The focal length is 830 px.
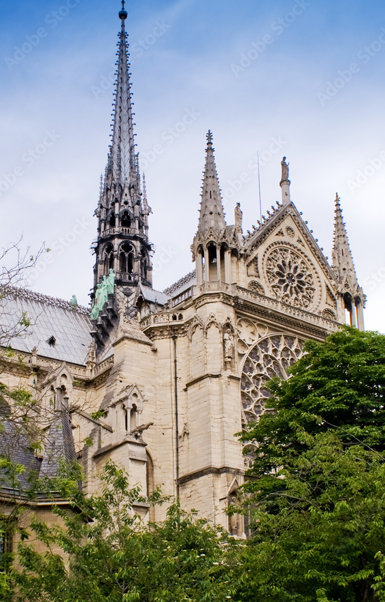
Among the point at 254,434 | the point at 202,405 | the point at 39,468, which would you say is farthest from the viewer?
the point at 202,405

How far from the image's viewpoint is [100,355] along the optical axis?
138ft

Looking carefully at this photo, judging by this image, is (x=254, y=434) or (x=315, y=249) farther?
(x=315, y=249)

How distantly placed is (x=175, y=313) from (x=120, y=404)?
243 inches

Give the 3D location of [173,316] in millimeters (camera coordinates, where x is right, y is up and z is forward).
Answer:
(-791, -623, 33792)

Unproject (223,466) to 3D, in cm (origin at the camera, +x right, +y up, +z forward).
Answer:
(109, -584, 2933)

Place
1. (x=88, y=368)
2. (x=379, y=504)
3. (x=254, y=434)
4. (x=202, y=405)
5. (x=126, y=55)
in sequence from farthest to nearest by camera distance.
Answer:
1. (x=126, y=55)
2. (x=88, y=368)
3. (x=202, y=405)
4. (x=254, y=434)
5. (x=379, y=504)

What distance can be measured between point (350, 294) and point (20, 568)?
2448cm

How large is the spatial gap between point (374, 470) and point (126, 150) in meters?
40.6

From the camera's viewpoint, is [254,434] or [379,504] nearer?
[379,504]

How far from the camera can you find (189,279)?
40207 millimetres

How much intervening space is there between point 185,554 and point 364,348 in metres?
10.0

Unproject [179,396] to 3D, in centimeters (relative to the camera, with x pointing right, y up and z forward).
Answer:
(-52, -371, 3222)

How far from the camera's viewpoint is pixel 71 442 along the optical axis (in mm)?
26459

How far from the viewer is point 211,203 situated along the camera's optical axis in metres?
35.1

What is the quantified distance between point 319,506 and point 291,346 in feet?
54.0

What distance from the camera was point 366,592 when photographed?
58.0 ft

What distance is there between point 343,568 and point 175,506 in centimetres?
389

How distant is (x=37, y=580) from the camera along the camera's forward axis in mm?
15703

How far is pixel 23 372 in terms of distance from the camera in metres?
36.7

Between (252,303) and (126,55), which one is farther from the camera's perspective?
(126,55)

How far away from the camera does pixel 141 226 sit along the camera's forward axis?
170 ft

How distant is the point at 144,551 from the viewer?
16.0 m
